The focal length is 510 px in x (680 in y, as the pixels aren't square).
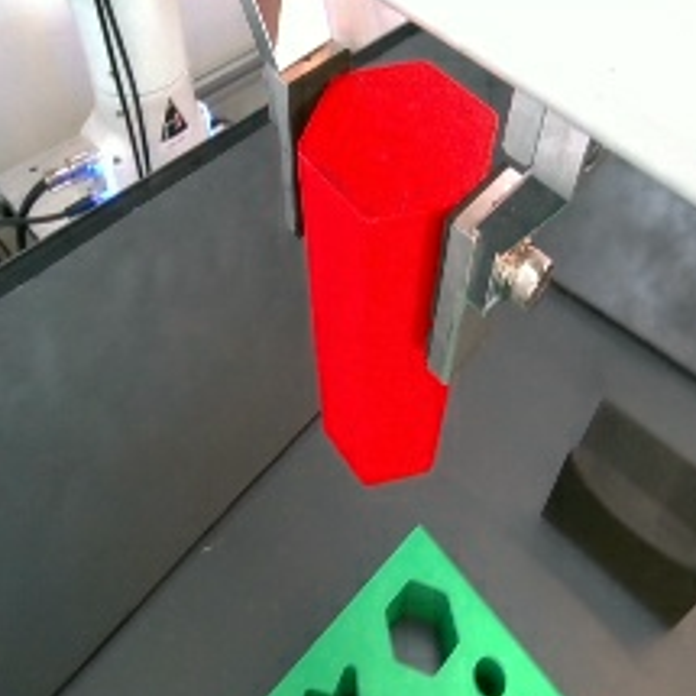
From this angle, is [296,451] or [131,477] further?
[296,451]

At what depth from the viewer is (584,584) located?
42.7 centimetres

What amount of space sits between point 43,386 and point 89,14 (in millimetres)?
308

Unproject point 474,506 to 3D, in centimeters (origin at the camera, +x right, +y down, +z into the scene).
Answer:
(11.7, 11.1, 46.5)

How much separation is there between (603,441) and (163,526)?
41.0cm

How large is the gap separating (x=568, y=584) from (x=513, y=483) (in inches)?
3.22

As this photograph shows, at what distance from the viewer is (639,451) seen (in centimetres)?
46.9

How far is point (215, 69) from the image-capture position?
94.7 cm

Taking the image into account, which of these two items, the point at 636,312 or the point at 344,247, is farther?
the point at 636,312

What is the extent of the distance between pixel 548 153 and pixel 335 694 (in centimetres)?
32.1

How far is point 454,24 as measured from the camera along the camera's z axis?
8.6 centimetres

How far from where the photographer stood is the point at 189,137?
2.029ft

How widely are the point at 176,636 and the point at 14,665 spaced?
0.11 metres

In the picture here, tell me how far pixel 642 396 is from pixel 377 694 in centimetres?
38.3

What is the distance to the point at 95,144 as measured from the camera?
629 millimetres

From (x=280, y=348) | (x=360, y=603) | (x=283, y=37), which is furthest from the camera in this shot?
(x=280, y=348)

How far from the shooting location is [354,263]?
0.13 metres

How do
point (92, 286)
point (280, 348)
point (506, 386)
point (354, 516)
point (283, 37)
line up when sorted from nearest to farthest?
point (283, 37), point (92, 286), point (354, 516), point (280, 348), point (506, 386)

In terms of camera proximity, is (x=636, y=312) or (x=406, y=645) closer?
(x=406, y=645)

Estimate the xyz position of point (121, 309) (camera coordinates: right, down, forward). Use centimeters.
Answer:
(-18.2, -2.3, 40.6)

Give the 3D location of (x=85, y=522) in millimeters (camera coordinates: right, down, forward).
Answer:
(-204, 102, 386)

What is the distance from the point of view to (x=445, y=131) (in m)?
0.13

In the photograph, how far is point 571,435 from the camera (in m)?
0.51
